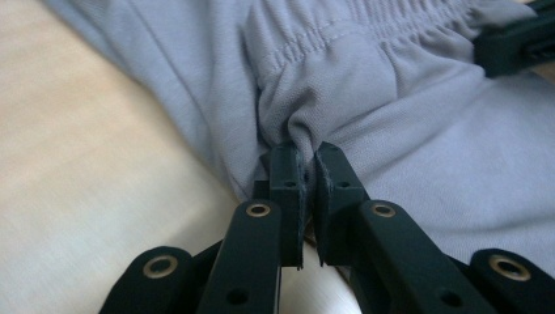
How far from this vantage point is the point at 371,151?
10.6 centimetres

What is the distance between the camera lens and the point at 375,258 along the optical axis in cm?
6.0

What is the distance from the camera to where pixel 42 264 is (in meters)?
0.093

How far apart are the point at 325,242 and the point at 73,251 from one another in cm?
8.5

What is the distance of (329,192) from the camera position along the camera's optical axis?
7.7 cm

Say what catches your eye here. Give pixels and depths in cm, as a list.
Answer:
- gathered elastic waistband [367,30]: 13.4 cm
- trousers [393,98]: 11.7 cm

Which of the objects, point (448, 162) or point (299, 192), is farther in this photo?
point (448, 162)

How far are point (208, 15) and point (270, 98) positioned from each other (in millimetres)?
63

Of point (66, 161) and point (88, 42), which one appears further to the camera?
point (88, 42)

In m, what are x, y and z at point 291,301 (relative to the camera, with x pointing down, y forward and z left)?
(0.044, 0.086, -0.005)

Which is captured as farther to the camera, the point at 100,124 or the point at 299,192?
the point at 100,124

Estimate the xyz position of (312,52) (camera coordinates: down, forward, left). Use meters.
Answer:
(-0.041, 0.113, -0.014)

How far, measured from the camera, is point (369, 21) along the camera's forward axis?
13.8 cm

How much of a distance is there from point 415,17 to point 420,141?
6.9 centimetres

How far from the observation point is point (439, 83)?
13.2cm

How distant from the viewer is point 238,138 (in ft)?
0.316

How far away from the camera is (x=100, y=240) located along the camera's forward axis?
98 millimetres
